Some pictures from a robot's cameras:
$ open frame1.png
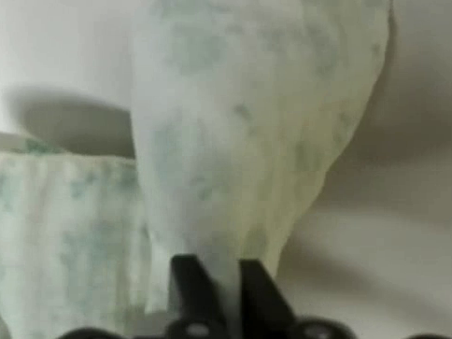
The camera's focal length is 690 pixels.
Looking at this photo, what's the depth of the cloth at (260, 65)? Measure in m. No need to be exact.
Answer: 0.17 m
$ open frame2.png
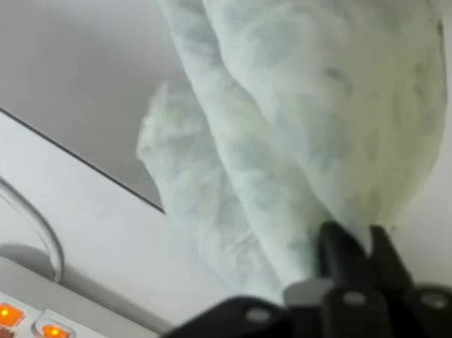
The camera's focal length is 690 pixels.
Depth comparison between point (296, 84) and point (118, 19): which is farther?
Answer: Point (118, 19)
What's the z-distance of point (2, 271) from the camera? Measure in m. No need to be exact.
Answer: 0.52 m
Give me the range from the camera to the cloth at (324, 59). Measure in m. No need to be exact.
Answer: 0.17 m
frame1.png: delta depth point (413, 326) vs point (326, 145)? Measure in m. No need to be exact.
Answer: 0.06 m
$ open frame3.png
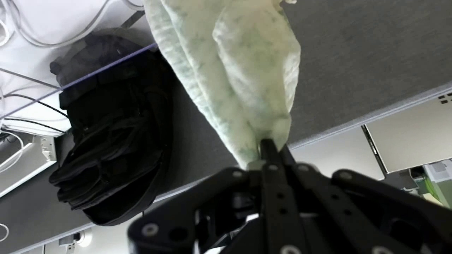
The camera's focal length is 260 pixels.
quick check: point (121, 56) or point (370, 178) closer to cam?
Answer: Point (370, 178)
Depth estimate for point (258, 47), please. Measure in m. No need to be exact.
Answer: 0.17 m
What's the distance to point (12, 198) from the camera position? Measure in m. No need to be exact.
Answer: 1.21 m
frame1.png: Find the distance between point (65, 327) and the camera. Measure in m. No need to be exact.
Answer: 0.17 m
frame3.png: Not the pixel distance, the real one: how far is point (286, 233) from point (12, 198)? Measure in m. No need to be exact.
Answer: 1.55 m
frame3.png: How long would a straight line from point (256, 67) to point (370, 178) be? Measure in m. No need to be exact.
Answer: 0.09 m
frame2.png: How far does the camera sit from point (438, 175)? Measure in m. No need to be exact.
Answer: 0.53 m
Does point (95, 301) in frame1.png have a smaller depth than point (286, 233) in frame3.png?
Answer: No
